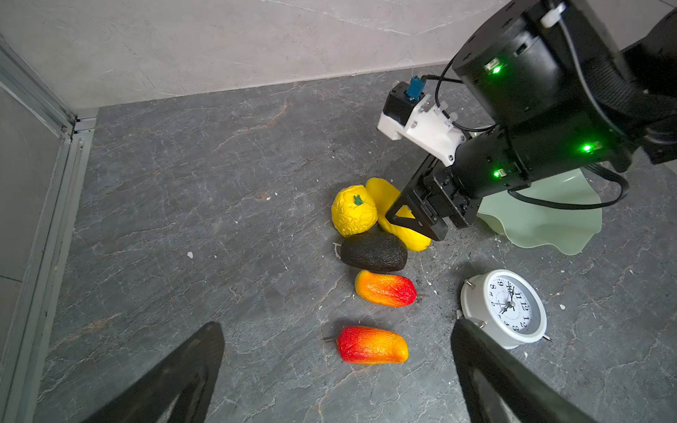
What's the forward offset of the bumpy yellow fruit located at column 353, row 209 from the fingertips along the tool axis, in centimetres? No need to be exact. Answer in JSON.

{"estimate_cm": 22}

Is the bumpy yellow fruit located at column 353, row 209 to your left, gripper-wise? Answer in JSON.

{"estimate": false}

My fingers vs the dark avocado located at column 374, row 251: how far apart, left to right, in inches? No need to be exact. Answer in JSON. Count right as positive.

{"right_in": 2}

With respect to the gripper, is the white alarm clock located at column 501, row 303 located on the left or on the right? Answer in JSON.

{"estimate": "right"}

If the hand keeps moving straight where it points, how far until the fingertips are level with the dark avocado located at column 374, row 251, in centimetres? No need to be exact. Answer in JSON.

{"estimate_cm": 19}

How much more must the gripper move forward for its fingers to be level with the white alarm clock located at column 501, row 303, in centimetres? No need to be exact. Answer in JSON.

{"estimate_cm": 15}

